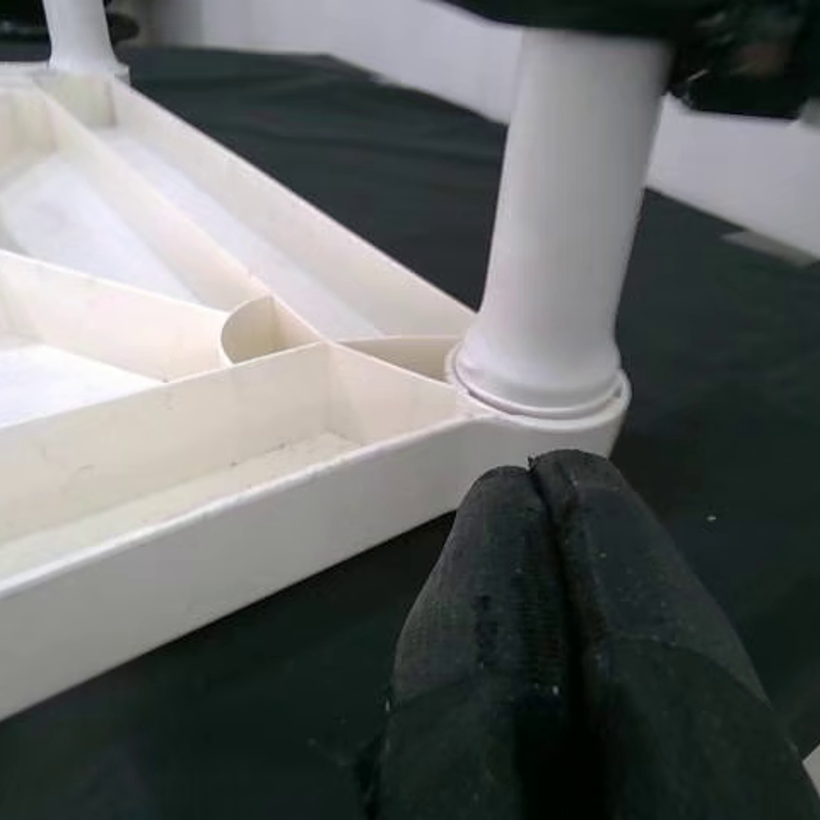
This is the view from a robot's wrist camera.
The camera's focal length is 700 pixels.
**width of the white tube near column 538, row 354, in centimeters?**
approximately 3.8 cm

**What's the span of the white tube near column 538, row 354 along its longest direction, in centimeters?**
approximately 10.2 cm

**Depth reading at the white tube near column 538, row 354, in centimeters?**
approximately 20.8 cm

